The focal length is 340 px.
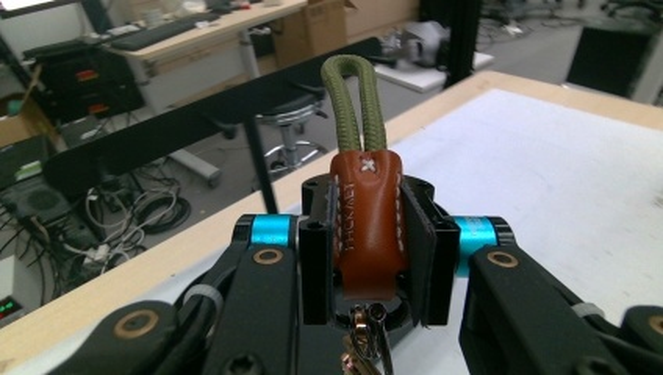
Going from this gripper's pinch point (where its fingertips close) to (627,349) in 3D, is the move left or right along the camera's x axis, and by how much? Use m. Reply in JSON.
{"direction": "right", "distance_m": 0.036}

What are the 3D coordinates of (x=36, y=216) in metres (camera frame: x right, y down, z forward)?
(-1.047, 0.102, 1.194)

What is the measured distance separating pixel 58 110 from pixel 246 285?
2.835 metres

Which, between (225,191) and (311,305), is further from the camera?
(225,191)

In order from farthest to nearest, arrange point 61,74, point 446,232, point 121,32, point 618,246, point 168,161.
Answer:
point 61,74, point 168,161, point 121,32, point 618,246, point 446,232

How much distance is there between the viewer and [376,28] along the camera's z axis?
2.922 metres

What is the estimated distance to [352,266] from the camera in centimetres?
8.5

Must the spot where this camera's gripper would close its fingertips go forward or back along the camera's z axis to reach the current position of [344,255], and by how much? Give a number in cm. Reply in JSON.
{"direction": "back", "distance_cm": 2.7}

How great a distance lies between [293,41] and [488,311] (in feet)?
7.704

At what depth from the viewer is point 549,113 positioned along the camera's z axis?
1.723ft

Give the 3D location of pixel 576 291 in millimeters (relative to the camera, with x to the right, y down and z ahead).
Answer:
(212, 90, 292)

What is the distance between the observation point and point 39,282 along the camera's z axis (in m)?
1.237

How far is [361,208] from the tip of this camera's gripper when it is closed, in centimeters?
2.6

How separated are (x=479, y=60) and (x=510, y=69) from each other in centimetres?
22.0

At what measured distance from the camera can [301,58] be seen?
7.315 ft

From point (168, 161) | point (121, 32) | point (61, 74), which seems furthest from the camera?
point (61, 74)

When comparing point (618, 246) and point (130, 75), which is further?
point (130, 75)

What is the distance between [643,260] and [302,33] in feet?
6.850

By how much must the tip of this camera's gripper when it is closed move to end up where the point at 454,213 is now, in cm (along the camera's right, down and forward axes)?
(12.8, 2.1, 26.8)

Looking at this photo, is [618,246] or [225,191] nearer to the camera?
[618,246]

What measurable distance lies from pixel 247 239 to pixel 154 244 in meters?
1.480

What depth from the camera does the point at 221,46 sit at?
1.742 m

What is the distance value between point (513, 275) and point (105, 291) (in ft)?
1.417

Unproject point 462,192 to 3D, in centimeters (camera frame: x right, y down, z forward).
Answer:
(15.6, 0.6, 40.6)

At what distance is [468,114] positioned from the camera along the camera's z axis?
1.797ft

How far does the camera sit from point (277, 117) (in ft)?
3.627

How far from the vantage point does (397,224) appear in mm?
90
